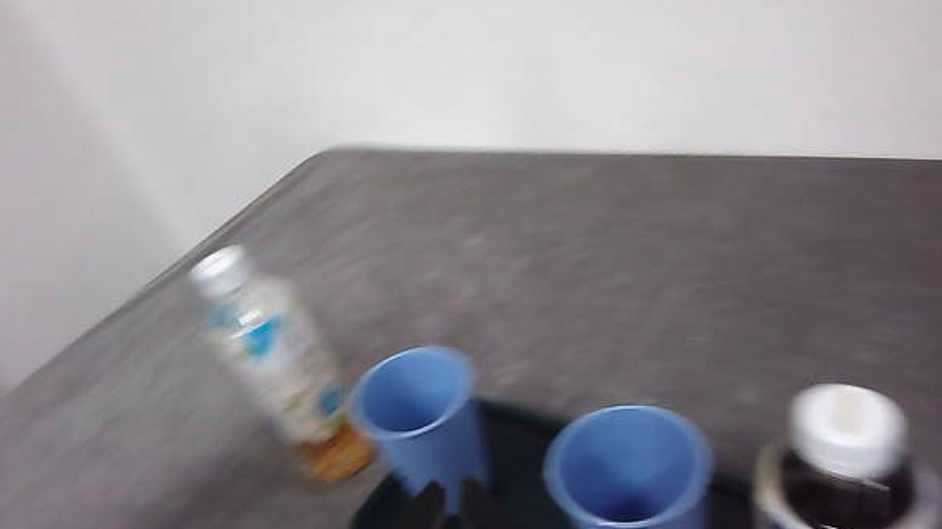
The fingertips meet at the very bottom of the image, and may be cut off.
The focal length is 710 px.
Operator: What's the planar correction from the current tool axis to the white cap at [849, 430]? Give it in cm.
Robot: 14.2 centimeters right / 5.3 centimeters down
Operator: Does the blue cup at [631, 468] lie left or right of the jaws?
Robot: right
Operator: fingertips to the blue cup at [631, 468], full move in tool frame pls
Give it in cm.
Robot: 11.0 centimeters right / 16.0 centimeters down / 26.7 centimeters forward
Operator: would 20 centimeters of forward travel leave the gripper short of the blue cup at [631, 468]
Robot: yep
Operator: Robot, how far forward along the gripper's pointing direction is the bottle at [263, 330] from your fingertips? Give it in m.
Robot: 0.338 meters
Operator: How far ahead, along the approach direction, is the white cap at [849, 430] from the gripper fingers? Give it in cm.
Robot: 12.1 centimeters
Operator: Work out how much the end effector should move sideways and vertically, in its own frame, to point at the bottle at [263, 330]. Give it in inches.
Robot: 4.9 inches left / 3.9 inches down
